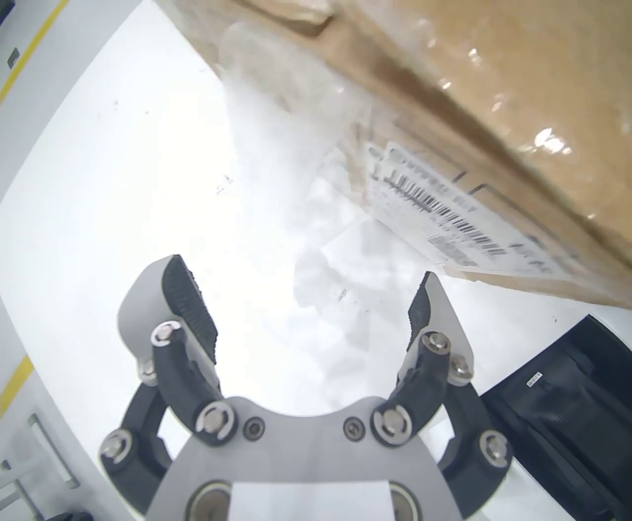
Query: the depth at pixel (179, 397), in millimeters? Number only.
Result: 65
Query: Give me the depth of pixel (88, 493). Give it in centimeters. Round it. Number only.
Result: 104
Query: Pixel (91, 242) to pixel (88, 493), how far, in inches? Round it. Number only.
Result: 65
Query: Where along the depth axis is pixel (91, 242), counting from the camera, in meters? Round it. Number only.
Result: 0.29
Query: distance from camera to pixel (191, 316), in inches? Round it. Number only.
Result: 4
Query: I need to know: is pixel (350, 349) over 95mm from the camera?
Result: Yep.
